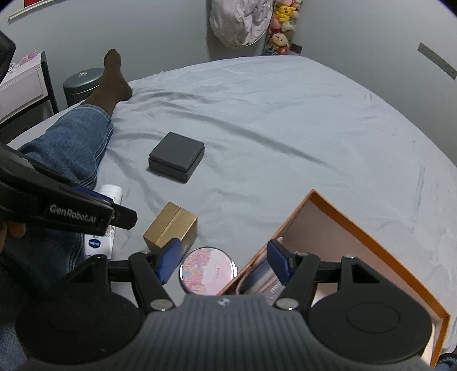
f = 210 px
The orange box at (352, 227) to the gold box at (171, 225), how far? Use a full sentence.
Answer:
The gold box at (171, 225) lies at a distance from the orange box at (352, 227) of about 18.5 centimetres.
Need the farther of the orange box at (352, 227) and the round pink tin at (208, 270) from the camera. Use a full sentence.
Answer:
In terms of distance to the camera, between the orange box at (352, 227) and the round pink tin at (208, 270) the larger belongs to the round pink tin.
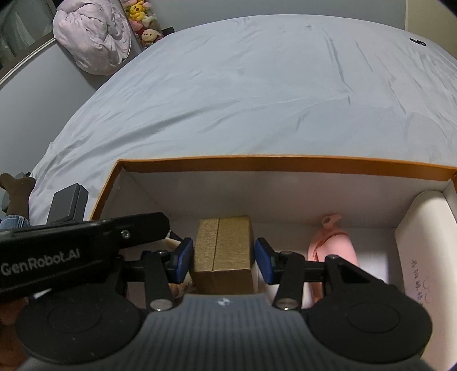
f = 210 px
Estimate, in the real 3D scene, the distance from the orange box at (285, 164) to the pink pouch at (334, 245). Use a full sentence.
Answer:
The straight-line distance between the orange box at (285, 164) and the pink pouch at (334, 245) is 8.2 centimetres.
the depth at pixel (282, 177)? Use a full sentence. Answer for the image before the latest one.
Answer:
The distance from the camera to pixel (282, 177) comes out to 34.5 centimetres.
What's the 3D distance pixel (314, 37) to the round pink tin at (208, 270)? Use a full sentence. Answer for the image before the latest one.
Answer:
From pixel (314, 37) to the round pink tin at (208, 270) it is 195.3 centimetres.
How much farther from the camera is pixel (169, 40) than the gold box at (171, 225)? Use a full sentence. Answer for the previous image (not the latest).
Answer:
The depth of pixel (169, 40) exceeds that of the gold box at (171, 225) by 83.1 centimetres.
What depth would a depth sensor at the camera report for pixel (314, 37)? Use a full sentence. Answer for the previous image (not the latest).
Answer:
The depth at pixel (314, 37) is 133.9 centimetres.
